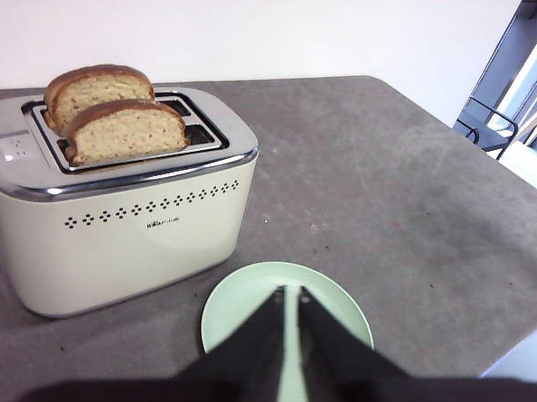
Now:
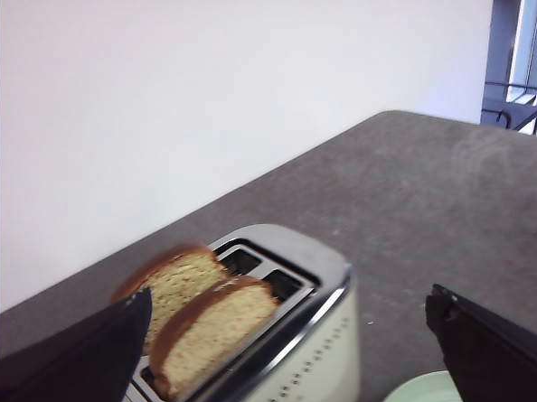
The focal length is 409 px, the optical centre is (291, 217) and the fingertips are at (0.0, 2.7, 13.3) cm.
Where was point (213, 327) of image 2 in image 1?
[127, 128]
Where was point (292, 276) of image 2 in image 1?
[208, 134]
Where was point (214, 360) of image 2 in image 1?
[118, 156]
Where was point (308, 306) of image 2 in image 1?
[209, 156]
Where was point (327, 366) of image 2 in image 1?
[207, 209]
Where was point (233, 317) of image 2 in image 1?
[146, 130]
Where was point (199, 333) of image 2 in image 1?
[113, 125]
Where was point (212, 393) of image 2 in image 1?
[107, 175]
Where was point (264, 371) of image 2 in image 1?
[153, 177]
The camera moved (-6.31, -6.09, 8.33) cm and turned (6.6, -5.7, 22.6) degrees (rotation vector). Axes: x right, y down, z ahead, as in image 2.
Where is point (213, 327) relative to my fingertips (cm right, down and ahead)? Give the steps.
In image 1: (127, 128)
Lens distortion: small
Corrected for the turn = (127, 128) rotated by (-6.6, 5.7, -22.6) degrees = (162, 236)
Shift in y = 236 − 327 = -91 px
Pixels from centre = 236 − 217 = 19 px
Depth = (focal length × move down − pixels from centre × move ahead) / shift = (409 × (-6.09) − 19 × 8.33) / (-91) = (-2490.81 − 158.27) / (-91) = -2649.08 / (-91) = 29.1 cm
Right of the camera = (x − centre x) × depth / focal length = (213 − 291) × 29.1 / 409 = -5.5 cm
Down from the camera = (y − centre y) × depth / focal length = (327 − 217) × 29.1 / 409 = 7.8 cm
From the fingertips = (right, down, depth) − fingertips = (-5.5, 7.8, 29.1) − (0.0, 2.7, 13.3) = (-5.5, 5.1, 15.8) cm
Between the fingers? no
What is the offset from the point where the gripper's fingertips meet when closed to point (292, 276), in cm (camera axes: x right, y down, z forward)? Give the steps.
In image 1: (208, 134)
Lens distortion: small
Corrected for the turn = (208, 134) rotated by (-6.6, 5.7, -22.6) degrees = (234, 211)
Shift in y = 211 − 276 = -65 px
Pixels from centre = 211 − 217 = -6 px
Depth = (focal length × move down − pixels from centre × move ahead) / shift = (409 × (-6.09) − (-6) × 8.33) / (-65) = (-2490.81 − (-49.98)) / (-65) = -2440.83 / (-65) = 37.6 cm
Right of the camera = (x − centre x) × depth / focal length = (292 − 291) × 37.6 / 409 = 0.1 cm
Down from the camera = (y − centre y) × depth / focal length = (276 − 217) × 37.6 / 409 = 5.4 cm
From the fingertips = (right, down, depth) − fingertips = (0.1, 5.4, 37.6) − (0.0, 2.7, 13.3) = (0.1, 2.7, 24.3) cm
Between the fingers? no
